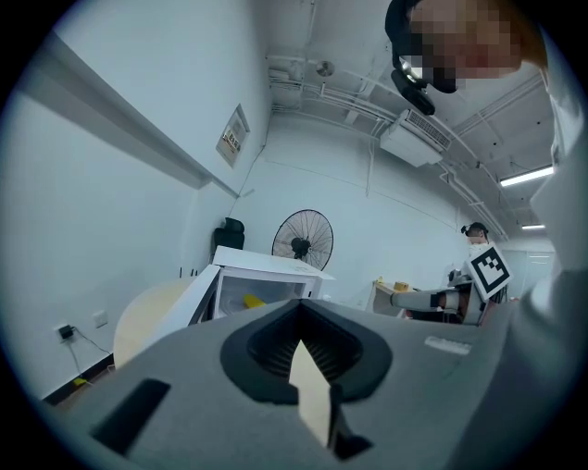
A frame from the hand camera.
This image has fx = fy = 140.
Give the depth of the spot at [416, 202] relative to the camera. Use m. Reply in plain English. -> Somewhere near 2.00 m.
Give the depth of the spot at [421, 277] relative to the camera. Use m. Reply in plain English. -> Somewhere near 2.03 m.
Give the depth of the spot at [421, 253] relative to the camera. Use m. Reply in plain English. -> Somewhere near 2.01 m.
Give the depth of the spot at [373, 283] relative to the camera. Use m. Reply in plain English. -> Somewhere near 1.99 m.
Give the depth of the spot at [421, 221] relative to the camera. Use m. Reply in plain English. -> Somewhere near 2.01 m.
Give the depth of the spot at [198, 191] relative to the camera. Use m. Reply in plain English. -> Somewhere near 1.13 m.
